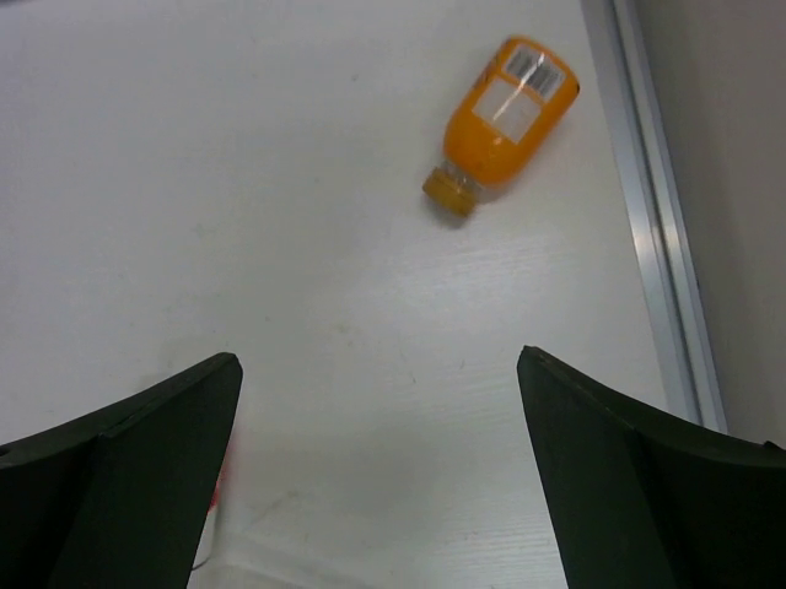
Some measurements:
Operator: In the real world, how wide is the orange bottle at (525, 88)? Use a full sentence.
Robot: The orange bottle at (525, 88) has a width of 5.9 centimetres.
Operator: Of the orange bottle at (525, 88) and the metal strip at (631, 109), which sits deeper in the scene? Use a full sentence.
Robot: Of the orange bottle at (525, 88) and the metal strip at (631, 109), the one with the larger depth is the metal strip.
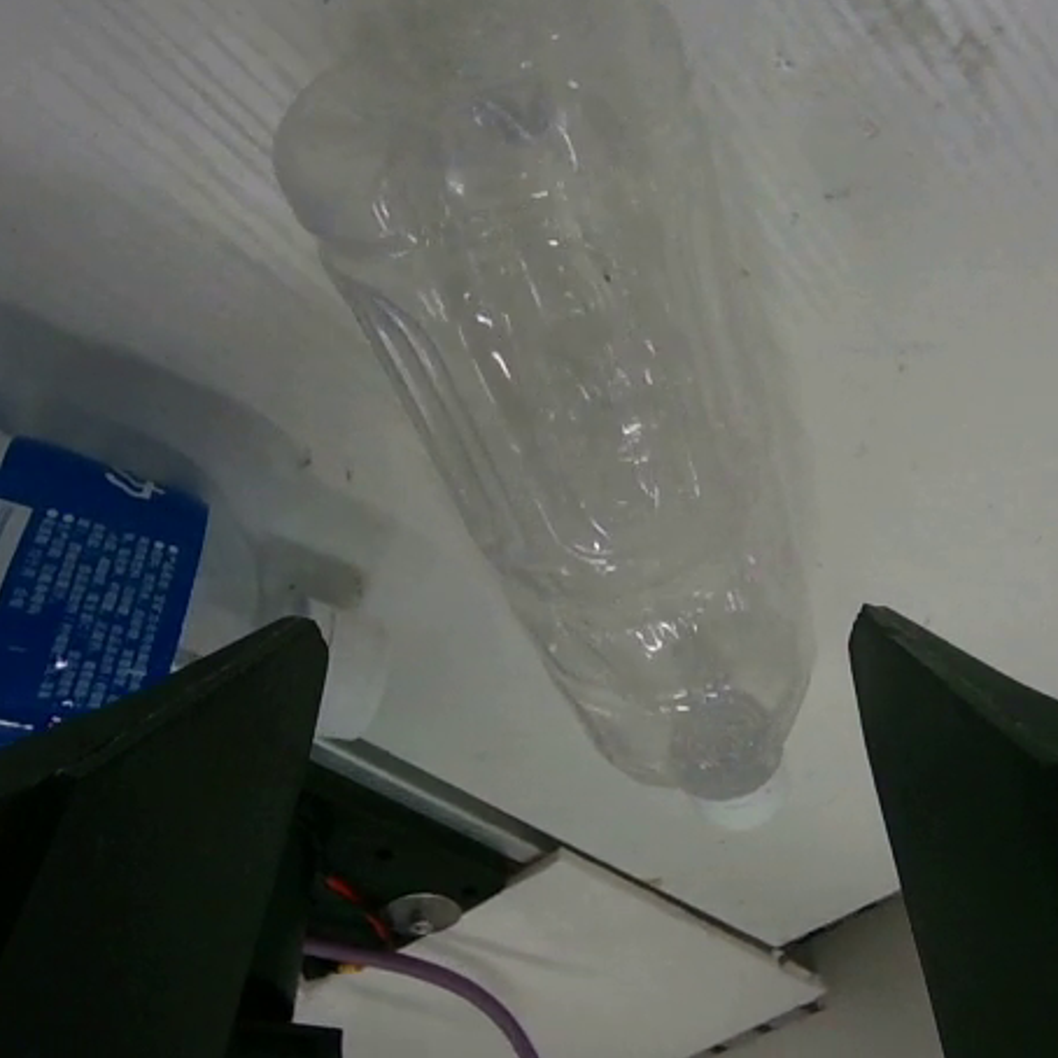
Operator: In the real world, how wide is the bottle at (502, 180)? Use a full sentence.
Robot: The bottle at (502, 180) has a width of 8.2 centimetres.
